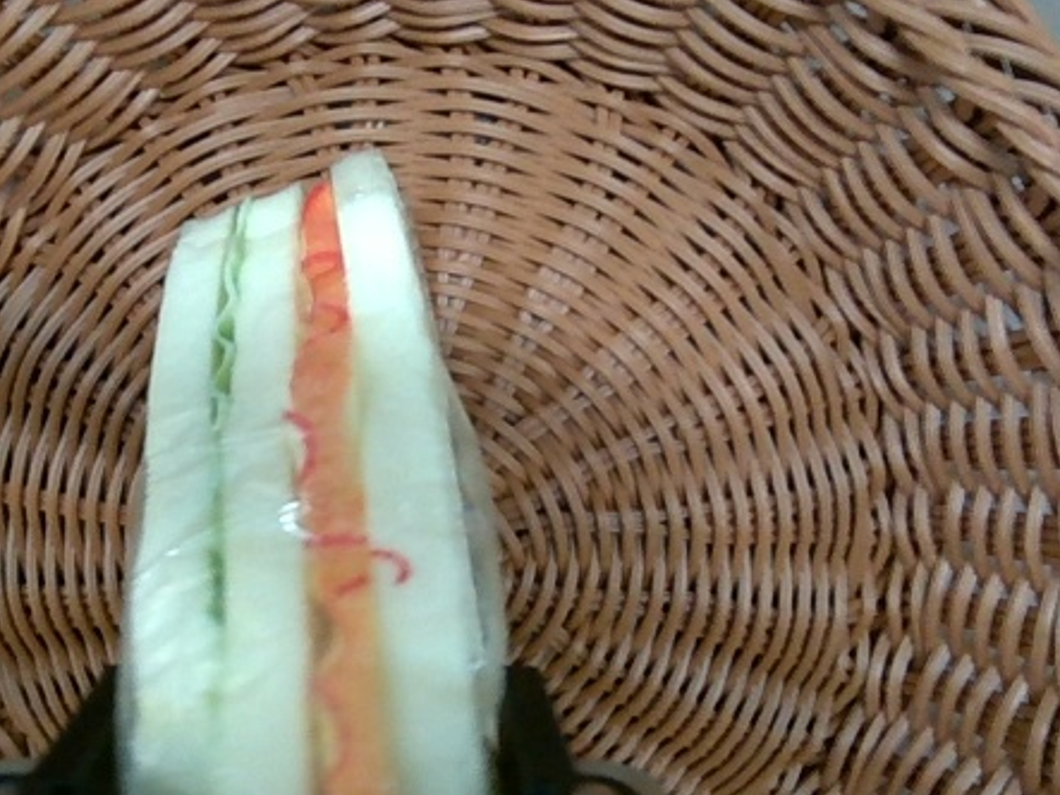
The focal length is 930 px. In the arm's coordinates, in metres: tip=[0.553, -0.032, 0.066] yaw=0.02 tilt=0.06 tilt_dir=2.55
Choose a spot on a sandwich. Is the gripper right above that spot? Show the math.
Sandwich: pixel (305, 614)
Spot straight below the gripper: (327, 707)
Error right in the picture ≈ 0.002 m
Error up in the picture ≈ 0.029 m
Picture right, in the arm's axes = (cos(yaw), sin(yaw)) = (cos(0.02), sin(0.02)) = (1.000, 0.020)
Picture up, in the arm's axes = (-sin(yaw), cos(yaw)) = (-0.020, 1.000)
Move = error right × picture right + error up × picture up = 0.002 × (1.000, 0.020) + 0.029 × (-0.020, 1.000) = (0.001, 0.029) m
New position = tip + move = (0.553, -0.032) + (0.001, 0.029) = (0.554, -0.003) m
Length of the move = √(0.001² + 0.029²) = 0.029 m
Lined up (within 0.02 m)? 0.029 ≥ 0.02, so no
